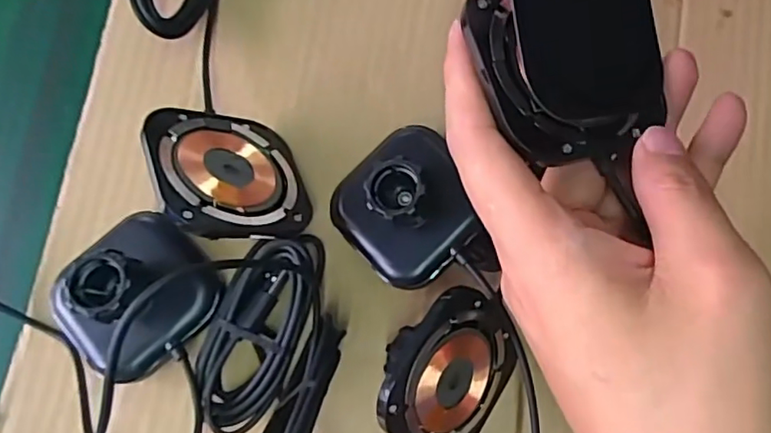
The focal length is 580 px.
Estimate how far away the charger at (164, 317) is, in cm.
23.0
